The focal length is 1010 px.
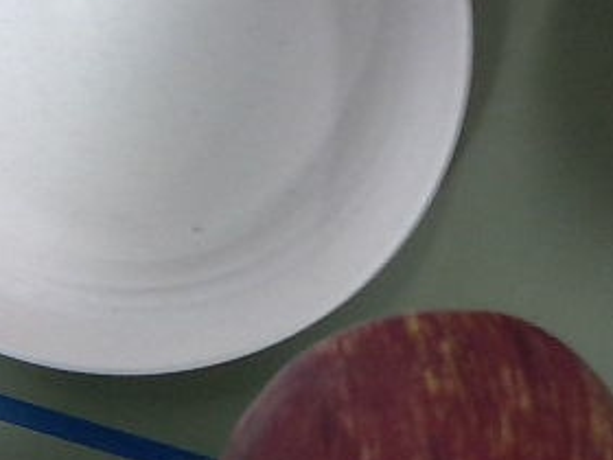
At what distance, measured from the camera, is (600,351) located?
0.337m

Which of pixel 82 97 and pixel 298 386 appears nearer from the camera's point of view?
pixel 298 386

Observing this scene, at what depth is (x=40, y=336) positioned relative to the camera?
32.0 cm

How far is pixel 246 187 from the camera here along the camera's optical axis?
1.037 ft

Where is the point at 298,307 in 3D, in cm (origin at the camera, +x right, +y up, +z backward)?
(-0.2, -2.3, -31.2)

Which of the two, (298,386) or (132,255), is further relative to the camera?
(132,255)

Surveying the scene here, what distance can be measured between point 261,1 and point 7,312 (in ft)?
0.406

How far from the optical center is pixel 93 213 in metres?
0.322

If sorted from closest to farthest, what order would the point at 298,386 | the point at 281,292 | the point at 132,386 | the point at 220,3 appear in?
the point at 298,386 → the point at 220,3 → the point at 281,292 → the point at 132,386

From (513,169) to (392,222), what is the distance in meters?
0.045

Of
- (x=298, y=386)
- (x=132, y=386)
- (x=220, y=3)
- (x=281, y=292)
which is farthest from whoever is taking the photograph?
(x=132, y=386)

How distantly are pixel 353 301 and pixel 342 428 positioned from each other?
0.192m

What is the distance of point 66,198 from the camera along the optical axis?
1.050 ft

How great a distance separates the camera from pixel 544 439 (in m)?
0.138

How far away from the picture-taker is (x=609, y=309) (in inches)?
13.05

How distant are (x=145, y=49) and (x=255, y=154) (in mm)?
46

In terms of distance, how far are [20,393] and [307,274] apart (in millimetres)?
113

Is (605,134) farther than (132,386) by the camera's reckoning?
No

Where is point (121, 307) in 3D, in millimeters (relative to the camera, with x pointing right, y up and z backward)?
(-58, -24, -324)

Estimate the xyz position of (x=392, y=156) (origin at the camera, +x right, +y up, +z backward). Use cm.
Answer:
(2.6, 2.2, -29.9)

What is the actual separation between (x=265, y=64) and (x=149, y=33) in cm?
3.5

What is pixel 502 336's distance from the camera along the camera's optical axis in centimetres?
15.9

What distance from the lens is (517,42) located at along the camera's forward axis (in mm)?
299
